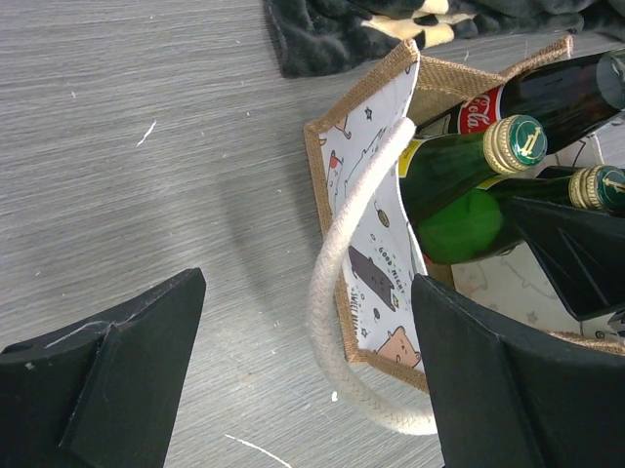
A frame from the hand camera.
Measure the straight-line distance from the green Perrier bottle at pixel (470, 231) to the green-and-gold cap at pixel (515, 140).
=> I get 9.6 cm.
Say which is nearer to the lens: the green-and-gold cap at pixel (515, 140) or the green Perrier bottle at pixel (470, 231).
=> The green-and-gold cap is closer.
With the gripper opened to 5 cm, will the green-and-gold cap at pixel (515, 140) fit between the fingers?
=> yes
